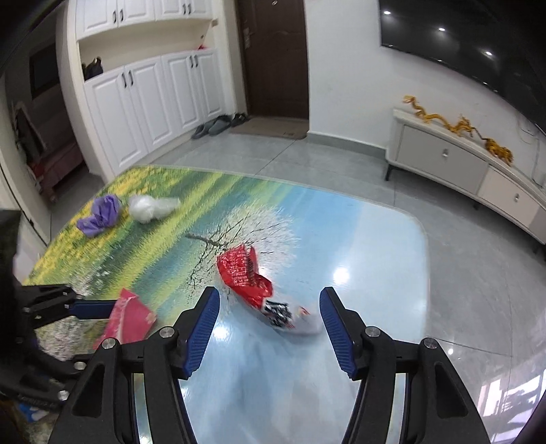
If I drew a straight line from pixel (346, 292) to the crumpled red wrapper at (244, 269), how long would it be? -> Estimated: 85mm.
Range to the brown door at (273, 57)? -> Approximately 1549mm.
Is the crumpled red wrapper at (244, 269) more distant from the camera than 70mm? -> yep
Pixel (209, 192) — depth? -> I'd say 275mm.
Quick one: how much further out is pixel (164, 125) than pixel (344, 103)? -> Pixel (164, 125) sits 331mm further back.
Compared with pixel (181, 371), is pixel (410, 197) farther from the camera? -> yep
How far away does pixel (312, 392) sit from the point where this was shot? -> Approximately 110mm.
